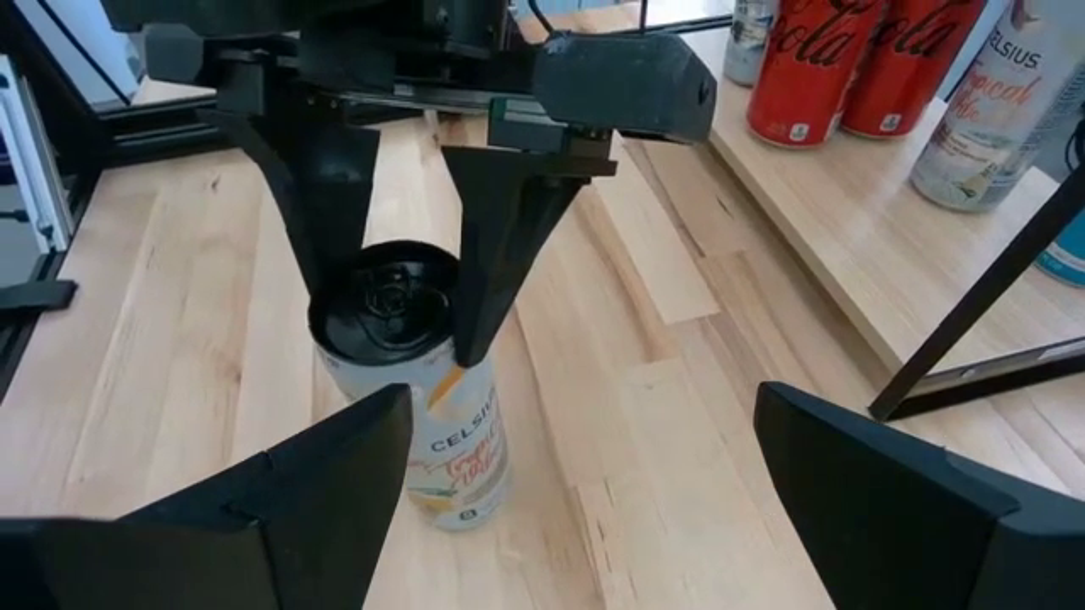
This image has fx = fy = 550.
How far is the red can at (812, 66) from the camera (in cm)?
36.1
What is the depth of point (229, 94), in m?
0.18
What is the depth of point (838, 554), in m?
0.08
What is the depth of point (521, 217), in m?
0.17
